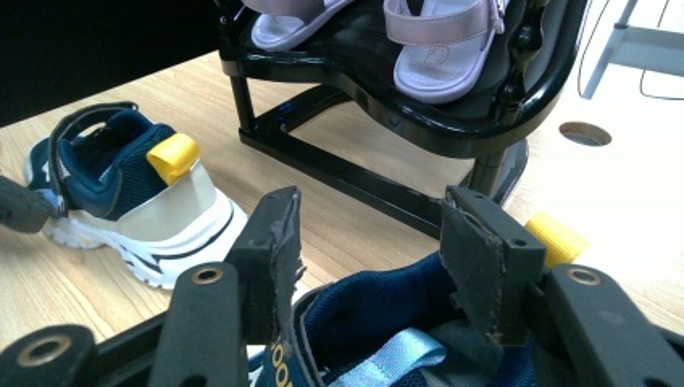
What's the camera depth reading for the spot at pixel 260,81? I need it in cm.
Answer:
Roughly 49.3 centimeters
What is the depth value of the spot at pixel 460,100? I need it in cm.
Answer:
Roughly 21.2 centimeters
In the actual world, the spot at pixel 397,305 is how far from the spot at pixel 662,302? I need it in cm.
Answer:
Roughly 19.6 centimeters
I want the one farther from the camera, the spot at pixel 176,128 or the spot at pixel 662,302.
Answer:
The spot at pixel 176,128
